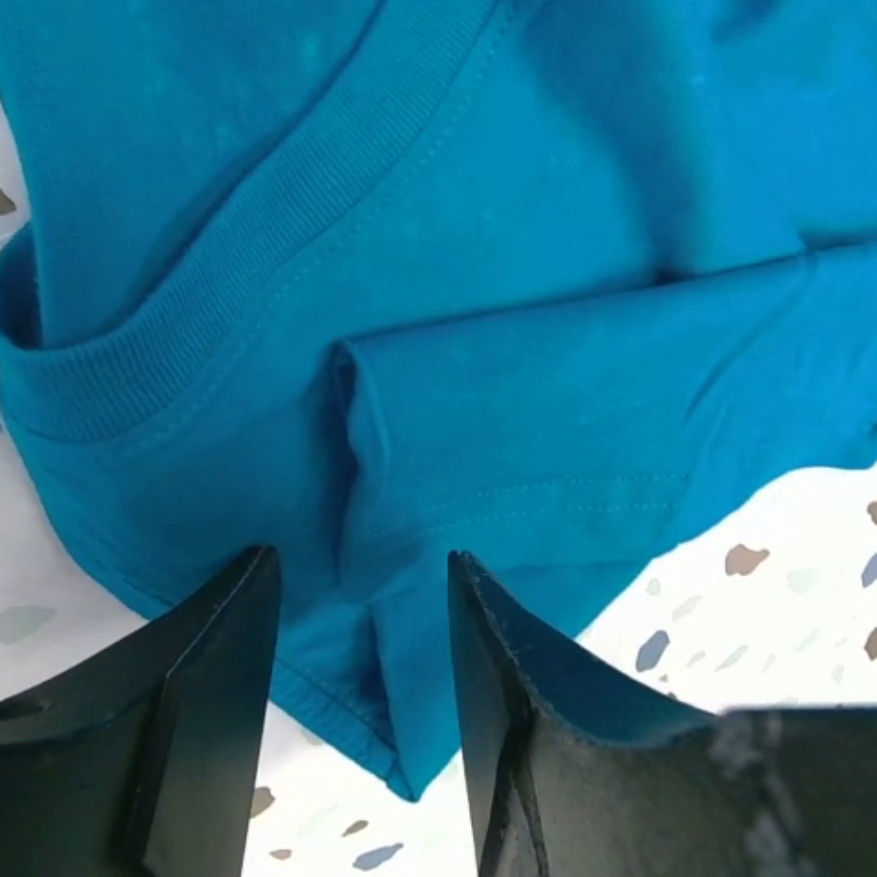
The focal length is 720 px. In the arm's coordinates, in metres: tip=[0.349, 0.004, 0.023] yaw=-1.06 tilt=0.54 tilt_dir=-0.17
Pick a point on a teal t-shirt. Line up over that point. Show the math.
Teal t-shirt: pixel (375, 287)
Spot straight below the gripper: (358, 557)
Gap right in the picture ≈ 0.007 m
Gap up in the picture ≈ 0.055 m
Picture right, in the arm's axes = (cos(yaw), sin(yaw)) = (cos(-1.06), sin(-1.06)) = (0.489, -0.872)
Picture up, in the arm's axes = (-sin(yaw), cos(yaw)) = (0.872, 0.489)
Move = gap right × picture right + gap up × picture up = 0.007 × (0.489, -0.872) + 0.055 × (0.872, 0.489) = (0.051, 0.021) m
Goal = tip + move = (0.349, 0.004) + (0.051, 0.021) = (0.400, 0.025) m
Length of the move = √(0.051² + 0.021²) = 0.055 m
Lined up already (within 0.02 m)? 0.055 ≥ 0.02, so no
